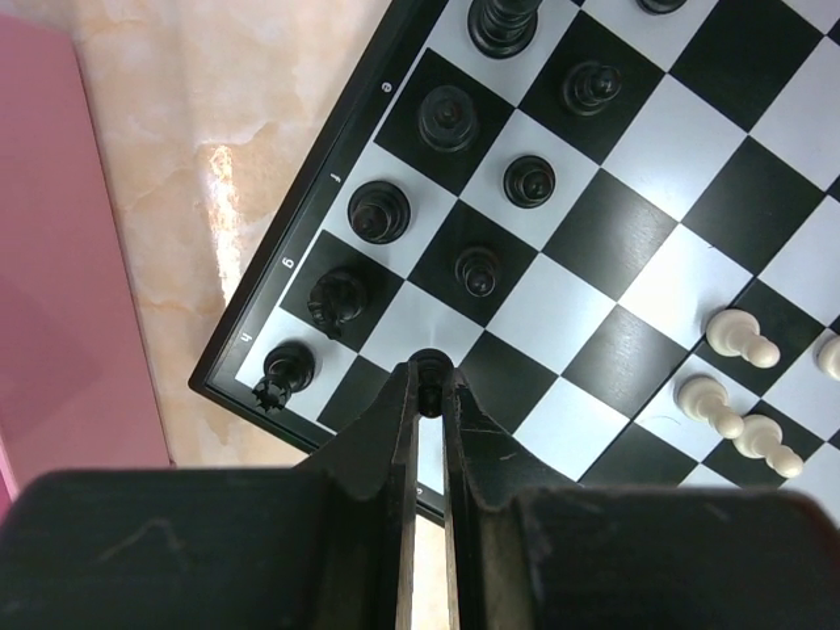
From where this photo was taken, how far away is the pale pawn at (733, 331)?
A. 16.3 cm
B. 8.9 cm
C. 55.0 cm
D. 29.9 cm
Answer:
A
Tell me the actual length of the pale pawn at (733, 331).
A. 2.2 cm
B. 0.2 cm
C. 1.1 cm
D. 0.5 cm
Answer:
A
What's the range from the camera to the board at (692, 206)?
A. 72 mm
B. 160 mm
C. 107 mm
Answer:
B
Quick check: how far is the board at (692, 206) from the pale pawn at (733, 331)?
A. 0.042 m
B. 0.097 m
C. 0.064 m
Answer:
A
